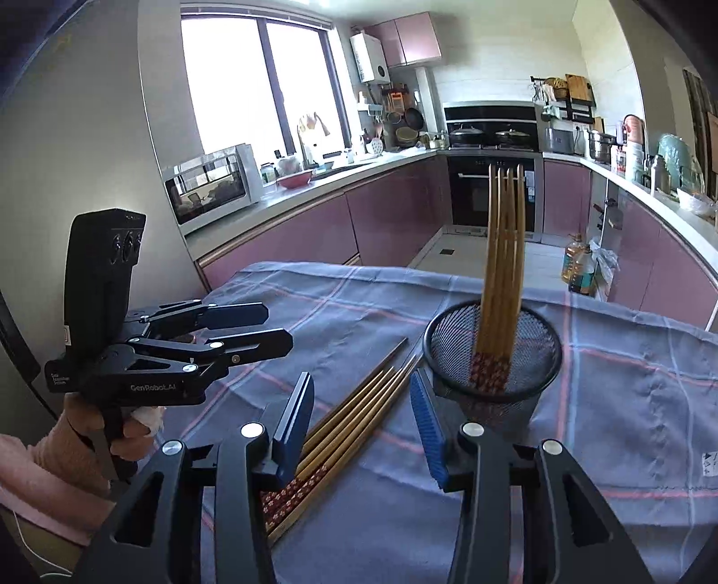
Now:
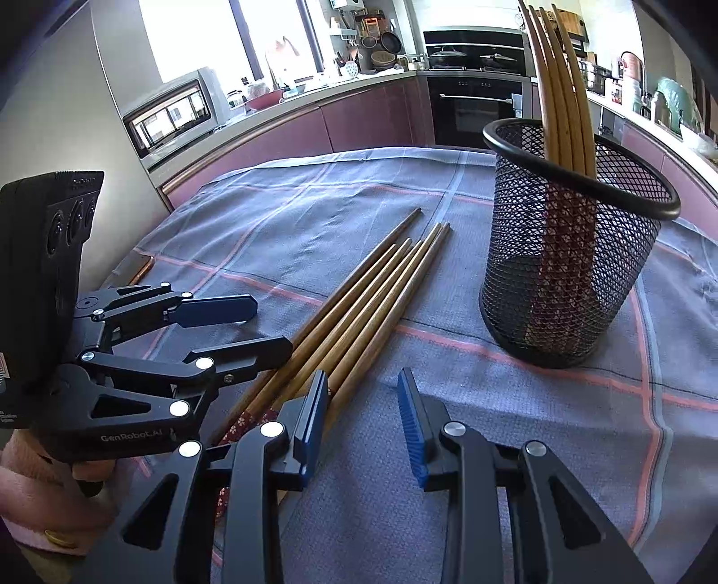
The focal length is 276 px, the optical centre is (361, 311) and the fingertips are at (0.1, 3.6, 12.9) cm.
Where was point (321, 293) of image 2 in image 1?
[329, 403]
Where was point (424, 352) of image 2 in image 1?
[387, 449]
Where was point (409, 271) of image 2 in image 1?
[390, 391]
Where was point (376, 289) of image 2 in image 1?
[366, 404]
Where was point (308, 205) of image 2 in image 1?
[324, 324]
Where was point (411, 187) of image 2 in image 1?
[405, 314]
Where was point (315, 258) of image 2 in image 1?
[326, 373]
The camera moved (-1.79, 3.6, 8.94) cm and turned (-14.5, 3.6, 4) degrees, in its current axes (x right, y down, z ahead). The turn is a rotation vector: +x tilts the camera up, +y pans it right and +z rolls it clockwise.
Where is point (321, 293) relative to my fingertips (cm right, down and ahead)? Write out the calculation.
Match in image 1: (329, 403)
Lens distortion: too large to triangulate
Estimated depth ≈ 17.8 cm
Right of the camera = (x − centre x) × depth / focal length = (321 − 361) × 17.8 / 276 = -2.6 cm
Down from the camera = (y − centre y) × depth / focal length = (293 − 311) × 17.8 / 276 = -1.2 cm
From the fingertips = (right, down, depth) − fingertips = (-2.6, -1.2, 17.8) − (0.1, 3.6, 12.9) = (-2.7, -4.8, 4.9) cm
Between the fingers? no
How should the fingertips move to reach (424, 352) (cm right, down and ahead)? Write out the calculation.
Match in image 1: (387, 449)
Lens distortion: too large to triangulate
Estimated depth ≈ 13.6 cm
Right of the camera = (x − centre x) × depth / focal length = (424 − 361) × 13.6 / 276 = 3.1 cm
Down from the camera = (y − centre y) × depth / focal length = (352 − 311) × 13.6 / 276 = 2.0 cm
From the fingertips = (right, down, depth) − fingertips = (3.1, 2.0, 13.6) − (0.1, 3.6, 12.9) = (3.0, -1.6, 0.7) cm
Between the fingers? maybe
